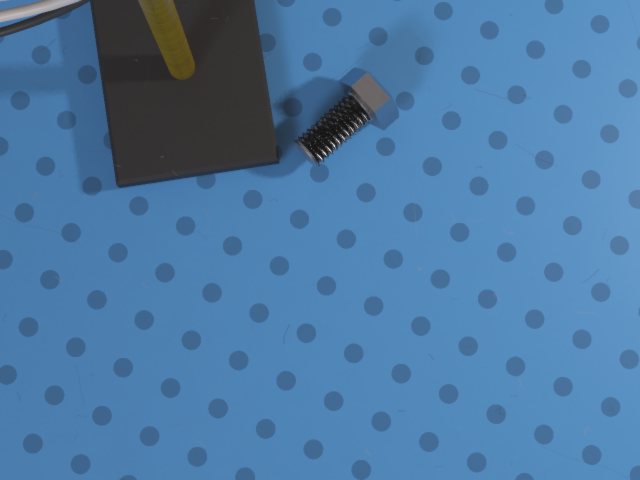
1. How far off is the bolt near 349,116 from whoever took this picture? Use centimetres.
61.0 cm.
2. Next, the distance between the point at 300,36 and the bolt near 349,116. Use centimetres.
6.1 cm.
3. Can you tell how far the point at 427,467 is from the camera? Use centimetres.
61.7 cm.
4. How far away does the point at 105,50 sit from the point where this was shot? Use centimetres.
62.1 cm.
